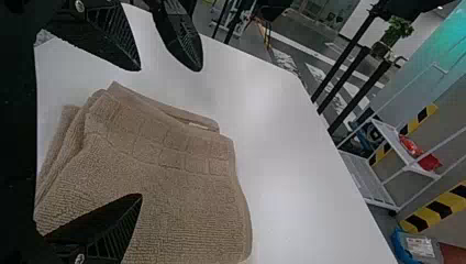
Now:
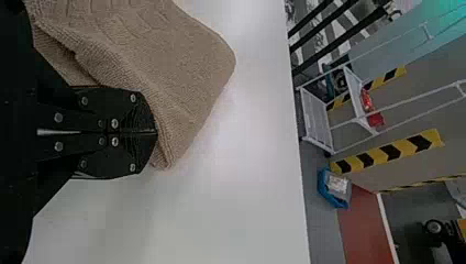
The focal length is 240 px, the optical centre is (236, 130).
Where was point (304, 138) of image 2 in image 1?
hidden
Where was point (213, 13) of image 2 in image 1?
[255, 113]
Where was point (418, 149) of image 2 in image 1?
out of view
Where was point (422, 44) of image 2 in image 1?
[440, 80]
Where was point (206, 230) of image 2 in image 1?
out of view
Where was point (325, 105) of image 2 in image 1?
[367, 160]
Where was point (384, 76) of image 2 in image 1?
[416, 117]
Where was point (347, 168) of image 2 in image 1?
[423, 224]
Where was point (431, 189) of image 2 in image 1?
out of view
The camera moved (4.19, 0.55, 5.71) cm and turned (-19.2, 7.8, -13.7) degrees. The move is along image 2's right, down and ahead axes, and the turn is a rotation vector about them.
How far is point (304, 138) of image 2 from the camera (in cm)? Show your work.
Same point in image 1: hidden, so can't triangulate
Depth ~ 194.7 cm
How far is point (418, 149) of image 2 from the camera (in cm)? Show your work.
Same point in image 1: out of view, so can't triangulate
Depth ~ 166.1 cm
